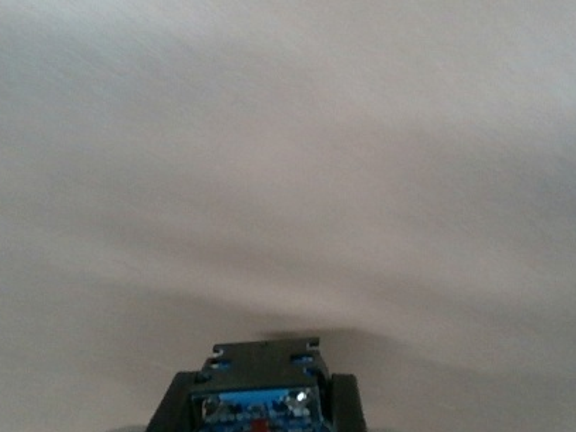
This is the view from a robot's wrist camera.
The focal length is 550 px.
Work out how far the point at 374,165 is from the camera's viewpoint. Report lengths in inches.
Approximately 6 inches.
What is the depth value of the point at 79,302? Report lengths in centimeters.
That's 19 centimeters.
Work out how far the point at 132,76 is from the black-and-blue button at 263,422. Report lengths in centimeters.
I get 11 centimeters.
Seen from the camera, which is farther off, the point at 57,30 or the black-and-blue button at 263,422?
That's the point at 57,30.
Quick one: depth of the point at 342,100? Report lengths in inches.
Depth: 6 inches.
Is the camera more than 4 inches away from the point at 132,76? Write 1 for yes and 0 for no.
1
